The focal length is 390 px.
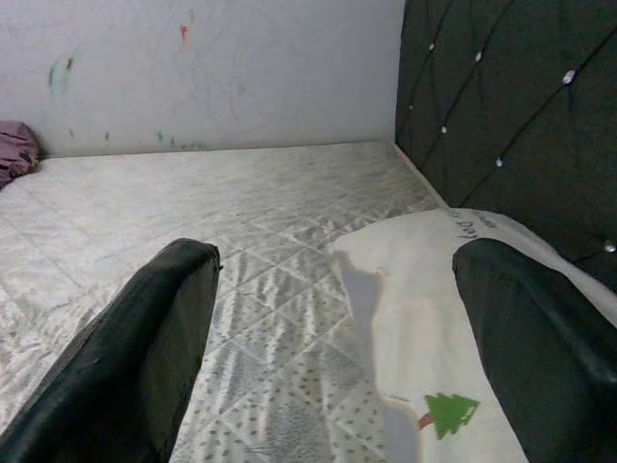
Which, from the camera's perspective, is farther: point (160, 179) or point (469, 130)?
point (160, 179)

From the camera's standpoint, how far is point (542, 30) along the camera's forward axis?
1.976ft

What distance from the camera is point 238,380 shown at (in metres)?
0.552

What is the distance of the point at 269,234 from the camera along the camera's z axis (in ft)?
2.909

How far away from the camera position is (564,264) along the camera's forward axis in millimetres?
492

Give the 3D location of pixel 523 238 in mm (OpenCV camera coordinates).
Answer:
(301, 17, 552)

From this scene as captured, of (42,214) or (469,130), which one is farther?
(42,214)

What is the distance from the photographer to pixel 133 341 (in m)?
0.061

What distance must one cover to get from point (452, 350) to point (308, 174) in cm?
84.6

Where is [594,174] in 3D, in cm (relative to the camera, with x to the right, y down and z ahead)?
(37.6, -6.9, 51.7)

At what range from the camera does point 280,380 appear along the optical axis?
0.551 meters

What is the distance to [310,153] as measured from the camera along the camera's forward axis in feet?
4.352

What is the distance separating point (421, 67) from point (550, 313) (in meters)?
1.151

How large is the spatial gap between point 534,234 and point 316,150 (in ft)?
2.779

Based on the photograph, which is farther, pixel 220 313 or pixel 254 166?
pixel 254 166

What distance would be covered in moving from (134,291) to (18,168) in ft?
4.793

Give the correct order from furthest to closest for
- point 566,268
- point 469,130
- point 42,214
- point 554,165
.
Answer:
point 42,214 → point 469,130 → point 554,165 → point 566,268

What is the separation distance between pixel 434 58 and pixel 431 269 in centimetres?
71.7

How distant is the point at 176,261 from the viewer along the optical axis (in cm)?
8.2

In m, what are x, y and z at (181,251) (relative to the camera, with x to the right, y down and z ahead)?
(-0.028, 0.005, 0.088)

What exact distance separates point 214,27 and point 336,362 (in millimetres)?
1106

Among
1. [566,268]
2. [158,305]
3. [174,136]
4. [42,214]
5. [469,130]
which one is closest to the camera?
[158,305]

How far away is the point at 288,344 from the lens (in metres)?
0.608
